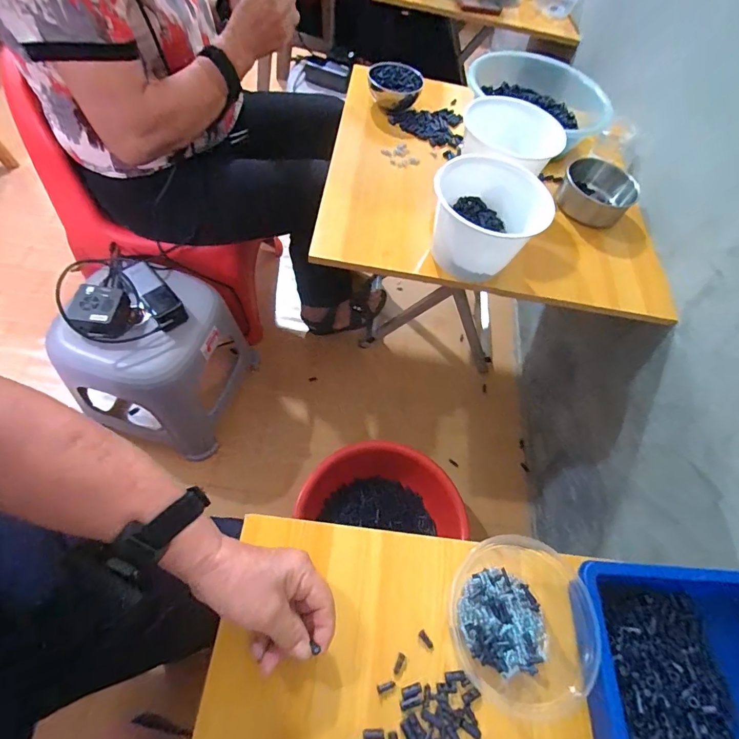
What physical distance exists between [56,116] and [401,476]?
92.1 cm

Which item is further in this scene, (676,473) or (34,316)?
(34,316)

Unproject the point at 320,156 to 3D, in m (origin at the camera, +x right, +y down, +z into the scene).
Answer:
(-0.098, -0.428, 0.827)

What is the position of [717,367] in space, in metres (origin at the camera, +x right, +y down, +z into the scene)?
(0.500, -0.003, 0.592)

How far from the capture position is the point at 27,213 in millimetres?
1249

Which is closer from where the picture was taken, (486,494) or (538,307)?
(486,494)

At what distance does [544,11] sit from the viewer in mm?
1271

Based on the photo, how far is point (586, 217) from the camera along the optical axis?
2.543 feet

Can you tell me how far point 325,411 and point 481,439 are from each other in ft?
1.385

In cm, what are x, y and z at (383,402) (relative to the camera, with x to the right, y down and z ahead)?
(3.7, 9.0, 112.7)

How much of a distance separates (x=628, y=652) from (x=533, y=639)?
3.43 inches

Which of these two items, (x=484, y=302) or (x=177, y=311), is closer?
(x=177, y=311)

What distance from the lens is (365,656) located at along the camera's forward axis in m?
0.384

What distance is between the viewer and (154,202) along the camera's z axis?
2.661ft

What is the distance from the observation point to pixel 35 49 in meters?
0.554

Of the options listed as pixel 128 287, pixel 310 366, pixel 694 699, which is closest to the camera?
pixel 694 699

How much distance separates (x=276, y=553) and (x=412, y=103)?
35.33 inches

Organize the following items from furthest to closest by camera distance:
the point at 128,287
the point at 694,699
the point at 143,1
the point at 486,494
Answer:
1. the point at 486,494
2. the point at 128,287
3. the point at 143,1
4. the point at 694,699

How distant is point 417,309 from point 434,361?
255 millimetres

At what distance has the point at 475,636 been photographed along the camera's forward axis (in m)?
0.392

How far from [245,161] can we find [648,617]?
92.1 centimetres

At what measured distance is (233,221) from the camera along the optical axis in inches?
33.85

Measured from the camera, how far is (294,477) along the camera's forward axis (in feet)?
3.166
